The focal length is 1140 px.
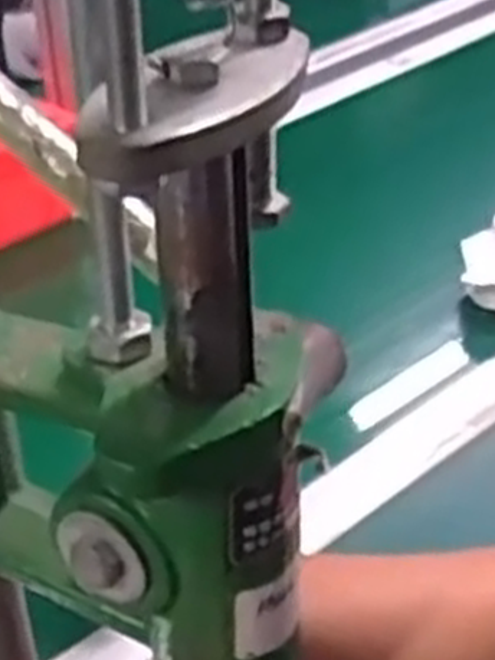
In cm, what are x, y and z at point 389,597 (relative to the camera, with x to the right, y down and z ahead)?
(4.6, 8.7, 36.8)

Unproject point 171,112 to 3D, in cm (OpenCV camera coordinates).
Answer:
(-1.5, -4.2, 22.9)

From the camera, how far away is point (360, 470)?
682 millimetres

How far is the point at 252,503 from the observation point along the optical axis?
28.0cm

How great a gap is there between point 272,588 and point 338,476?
0.383m

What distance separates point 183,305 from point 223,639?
0.320 feet

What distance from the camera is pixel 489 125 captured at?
1.374 meters

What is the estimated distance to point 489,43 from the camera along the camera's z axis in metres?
1.321

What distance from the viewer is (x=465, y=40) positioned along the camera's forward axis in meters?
1.301

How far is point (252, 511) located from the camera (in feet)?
0.922

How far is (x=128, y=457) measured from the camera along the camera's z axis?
259 millimetres

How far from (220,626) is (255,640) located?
1.2 centimetres

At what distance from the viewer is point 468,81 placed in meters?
1.322

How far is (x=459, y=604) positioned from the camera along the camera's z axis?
365mm

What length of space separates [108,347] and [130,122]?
81mm

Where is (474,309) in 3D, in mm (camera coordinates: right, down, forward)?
(155, -12, 808)
